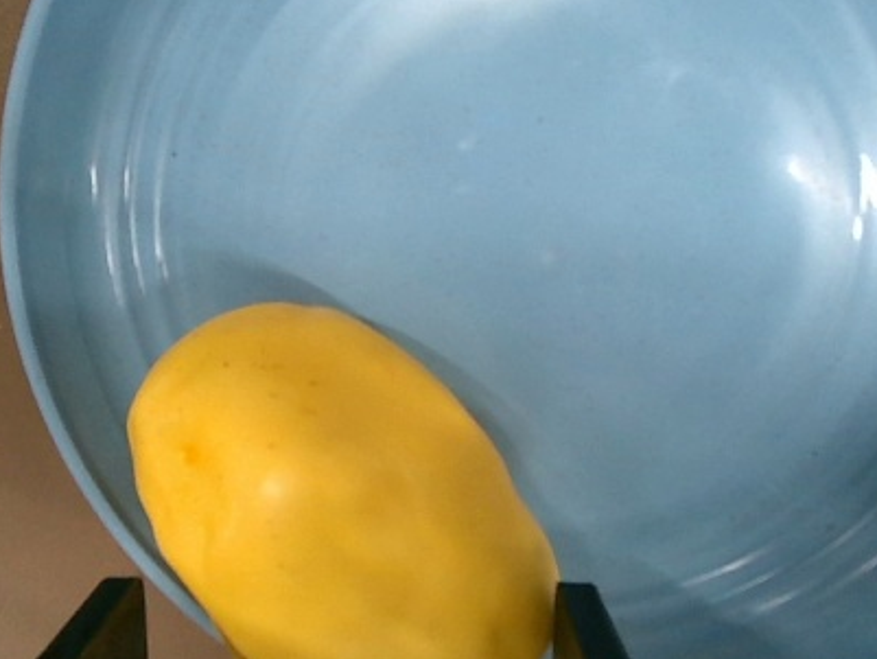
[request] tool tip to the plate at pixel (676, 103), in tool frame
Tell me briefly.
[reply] Estimate: 2.4 inches to the right, 3.8 inches up and 0.1 inches forward.
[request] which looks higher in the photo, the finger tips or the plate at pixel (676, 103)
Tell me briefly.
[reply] In the photo, the plate at pixel (676, 103) appears higher than the finger tips.
